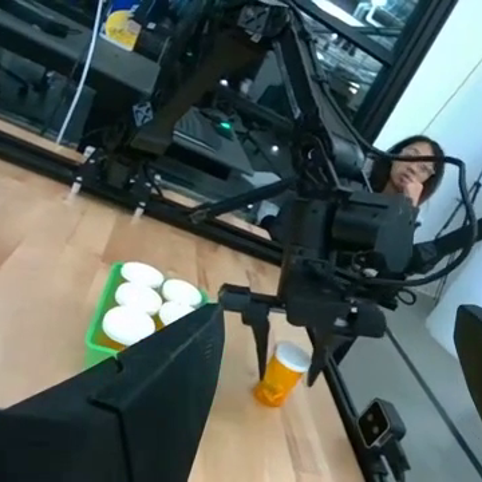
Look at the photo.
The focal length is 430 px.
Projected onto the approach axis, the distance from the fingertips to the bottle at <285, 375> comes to 30.7 centimetres.
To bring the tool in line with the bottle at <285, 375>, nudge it left.
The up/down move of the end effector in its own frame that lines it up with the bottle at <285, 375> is 24.5 centimetres down.
